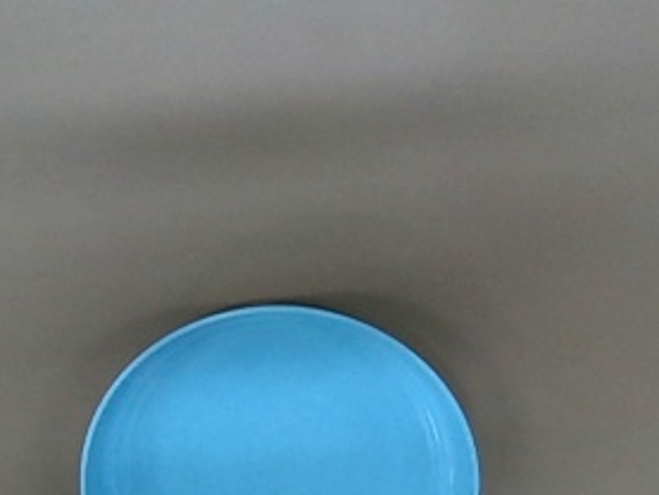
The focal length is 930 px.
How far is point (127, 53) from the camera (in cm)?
42.6
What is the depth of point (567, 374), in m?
0.47
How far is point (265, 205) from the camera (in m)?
0.45
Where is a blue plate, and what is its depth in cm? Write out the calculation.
Position in the image: (279, 460)
Edge pixels: (82, 481), (477, 481)
Apparent span = 477 - 82 = 395 px
Real span: about 19.7 cm
Distance from the camera = focal length * real span / apparent span = 930 * 19.7 / 395 = 46.4 cm
